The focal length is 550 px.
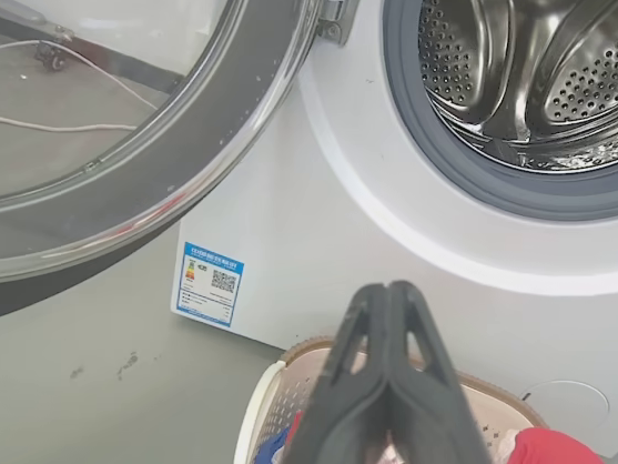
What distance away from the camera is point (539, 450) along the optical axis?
0.44m

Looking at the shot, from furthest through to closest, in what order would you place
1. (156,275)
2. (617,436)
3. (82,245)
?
(156,275)
(617,436)
(82,245)

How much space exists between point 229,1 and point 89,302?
19.66 inches

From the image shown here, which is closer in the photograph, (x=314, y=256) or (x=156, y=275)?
(x=314, y=256)

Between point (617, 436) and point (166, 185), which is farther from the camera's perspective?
point (617, 436)

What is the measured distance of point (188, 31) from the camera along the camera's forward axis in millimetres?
340

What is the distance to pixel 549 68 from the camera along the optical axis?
2.554ft

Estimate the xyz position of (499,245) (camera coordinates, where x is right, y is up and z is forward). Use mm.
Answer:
(193, -14, 535)

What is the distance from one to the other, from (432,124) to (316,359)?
253 millimetres

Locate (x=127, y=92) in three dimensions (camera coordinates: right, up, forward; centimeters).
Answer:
(-10.3, 8.0, 34.1)

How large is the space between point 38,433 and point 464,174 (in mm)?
495

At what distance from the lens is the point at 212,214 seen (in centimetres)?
59.5

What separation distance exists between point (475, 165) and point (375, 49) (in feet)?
0.46

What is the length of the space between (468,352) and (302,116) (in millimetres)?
323

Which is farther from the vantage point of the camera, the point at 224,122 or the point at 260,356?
the point at 260,356

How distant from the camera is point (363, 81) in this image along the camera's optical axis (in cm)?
49.3

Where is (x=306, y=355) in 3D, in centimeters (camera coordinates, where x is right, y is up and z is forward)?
(-0.3, -12.2, 53.8)

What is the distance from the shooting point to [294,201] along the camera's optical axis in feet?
1.83

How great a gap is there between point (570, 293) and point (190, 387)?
44.0cm

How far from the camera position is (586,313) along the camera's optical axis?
1.751 feet

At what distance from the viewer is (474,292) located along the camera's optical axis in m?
0.56

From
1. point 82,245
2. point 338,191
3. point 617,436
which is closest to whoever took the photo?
point 82,245

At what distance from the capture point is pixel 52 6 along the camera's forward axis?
29.2 centimetres
